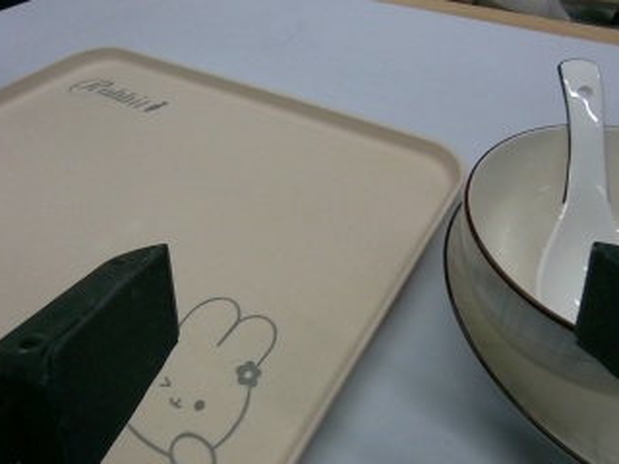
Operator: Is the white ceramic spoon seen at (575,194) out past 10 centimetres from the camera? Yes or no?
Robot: yes
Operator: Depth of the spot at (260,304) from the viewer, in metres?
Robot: about 0.210 metres
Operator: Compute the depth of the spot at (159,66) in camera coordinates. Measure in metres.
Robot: about 0.386 metres
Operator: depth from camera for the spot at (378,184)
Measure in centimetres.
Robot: about 26.2 centimetres
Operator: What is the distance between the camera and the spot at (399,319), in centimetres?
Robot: about 19.8 centimetres
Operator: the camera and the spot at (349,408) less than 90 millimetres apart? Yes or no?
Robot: no
